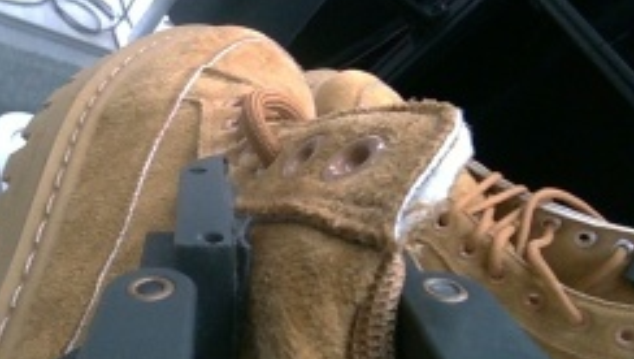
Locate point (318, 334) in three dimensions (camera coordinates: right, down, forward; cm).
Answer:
(0.0, 2.2, 8.1)

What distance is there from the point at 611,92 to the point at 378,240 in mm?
1366

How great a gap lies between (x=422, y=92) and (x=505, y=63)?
208 mm

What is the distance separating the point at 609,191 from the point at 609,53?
0.284 meters

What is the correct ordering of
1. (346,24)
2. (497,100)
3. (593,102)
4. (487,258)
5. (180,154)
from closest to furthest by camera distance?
(180,154) < (487,258) < (593,102) < (497,100) < (346,24)

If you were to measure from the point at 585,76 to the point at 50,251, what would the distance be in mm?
1373

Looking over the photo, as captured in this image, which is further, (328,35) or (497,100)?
(328,35)

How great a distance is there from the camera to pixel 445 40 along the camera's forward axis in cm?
144.2

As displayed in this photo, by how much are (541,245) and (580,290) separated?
0.029m

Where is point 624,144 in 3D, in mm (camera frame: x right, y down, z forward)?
(625, -69, 1276)

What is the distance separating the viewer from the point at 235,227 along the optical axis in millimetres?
92

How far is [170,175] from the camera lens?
0.465 ft

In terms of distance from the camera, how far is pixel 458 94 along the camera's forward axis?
1.505 m

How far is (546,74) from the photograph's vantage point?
1.388 meters

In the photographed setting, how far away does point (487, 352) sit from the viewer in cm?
6.8

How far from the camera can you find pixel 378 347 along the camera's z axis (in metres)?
0.079

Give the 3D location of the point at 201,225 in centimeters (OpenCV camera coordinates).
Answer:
(-1.9, 0.7, 9.0)

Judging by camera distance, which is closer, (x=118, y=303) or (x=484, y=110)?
(x=118, y=303)

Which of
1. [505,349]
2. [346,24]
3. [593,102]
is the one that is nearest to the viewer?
[505,349]

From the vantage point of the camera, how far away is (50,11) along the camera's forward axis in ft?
5.660

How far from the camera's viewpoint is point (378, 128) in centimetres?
10.1

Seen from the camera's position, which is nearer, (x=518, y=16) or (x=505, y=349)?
(x=505, y=349)
